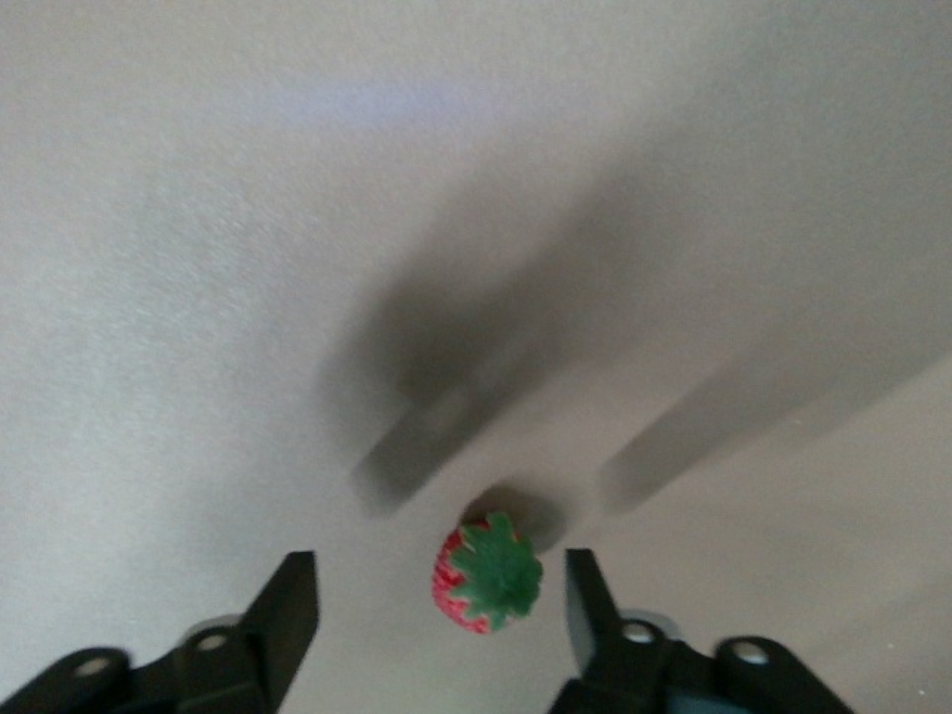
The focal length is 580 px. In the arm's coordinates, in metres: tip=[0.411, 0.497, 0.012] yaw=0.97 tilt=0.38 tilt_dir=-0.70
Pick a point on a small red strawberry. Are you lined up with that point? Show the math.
Small red strawberry: pixel (487, 573)
Going straight down, the gripper lands at: (443, 556)
Error right in the picture ≈ 0.013 m
Error up in the picture ≈ -0.001 m
Picture right, in the arm's axes = (cos(yaw), sin(yaw)) = (cos(0.97), sin(0.97)) = (0.565, 0.825)
Picture up, in the arm's axes = (-sin(yaw), cos(yaw)) = (-0.825, 0.565)
Move = error right × picture right + error up × picture up = 0.013 × (0.565, 0.825) + (-0.001) × (-0.825, 0.565) = (0.008, 0.010) m
Goal = tip + move = (0.411, 0.497) + (0.008, 0.010) = (0.419, 0.507) m
Distance to move = √(0.008² + 0.010²) = 0.013 m
Lined up (within 0.02 m)? 0.013 < 0.02, so yes
